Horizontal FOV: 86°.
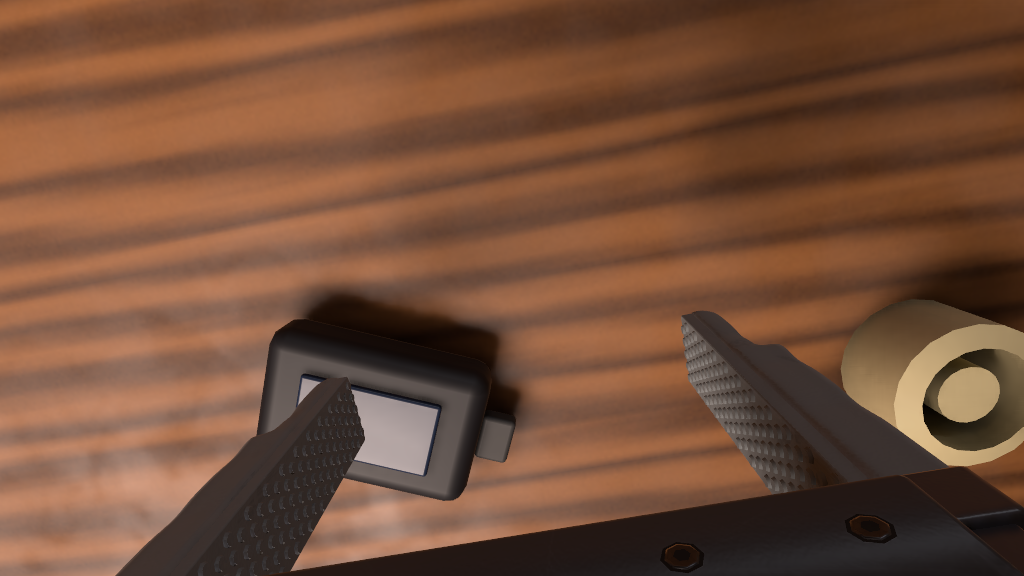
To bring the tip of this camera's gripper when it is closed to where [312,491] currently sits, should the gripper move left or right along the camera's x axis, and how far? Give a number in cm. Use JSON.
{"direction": "left", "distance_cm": 5.4}

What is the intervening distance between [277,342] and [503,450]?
101mm

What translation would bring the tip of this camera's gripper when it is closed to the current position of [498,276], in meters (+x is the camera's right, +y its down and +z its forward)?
(-0.008, -0.035, 0.047)

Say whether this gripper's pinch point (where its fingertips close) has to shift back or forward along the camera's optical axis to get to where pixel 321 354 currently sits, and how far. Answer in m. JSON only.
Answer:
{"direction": "forward", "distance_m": 0.030}

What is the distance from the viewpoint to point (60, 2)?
0.689 feet

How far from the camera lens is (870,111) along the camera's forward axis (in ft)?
0.693

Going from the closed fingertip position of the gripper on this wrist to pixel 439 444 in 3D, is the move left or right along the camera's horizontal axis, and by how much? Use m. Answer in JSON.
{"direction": "left", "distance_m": 0.031}

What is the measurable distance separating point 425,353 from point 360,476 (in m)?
0.057

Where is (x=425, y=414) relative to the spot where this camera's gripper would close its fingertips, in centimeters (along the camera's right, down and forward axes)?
(-3.6, 1.9, 3.1)

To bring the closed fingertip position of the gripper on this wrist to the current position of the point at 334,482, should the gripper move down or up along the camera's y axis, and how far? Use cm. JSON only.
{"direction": "down", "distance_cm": 2.6}

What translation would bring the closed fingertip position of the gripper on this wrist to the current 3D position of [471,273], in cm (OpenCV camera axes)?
(-1.9, -3.6, 4.7)

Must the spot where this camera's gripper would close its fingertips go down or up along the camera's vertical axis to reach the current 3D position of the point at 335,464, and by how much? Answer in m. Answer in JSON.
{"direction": "down", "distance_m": 0.022}

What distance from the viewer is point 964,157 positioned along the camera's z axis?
0.214m

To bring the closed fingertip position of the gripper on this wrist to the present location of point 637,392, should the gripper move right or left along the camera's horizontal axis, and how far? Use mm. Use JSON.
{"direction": "right", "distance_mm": 53}

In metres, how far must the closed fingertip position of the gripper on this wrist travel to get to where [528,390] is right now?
0.060

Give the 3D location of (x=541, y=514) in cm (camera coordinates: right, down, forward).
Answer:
(1.4, 10.5, 25.6)

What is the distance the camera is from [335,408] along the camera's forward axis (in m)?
0.169

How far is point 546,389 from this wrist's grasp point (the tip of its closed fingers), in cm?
6.1

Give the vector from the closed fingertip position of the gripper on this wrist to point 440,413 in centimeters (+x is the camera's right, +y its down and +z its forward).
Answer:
(-3.0, 1.9, 3.1)

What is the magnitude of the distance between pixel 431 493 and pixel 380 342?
0.215ft
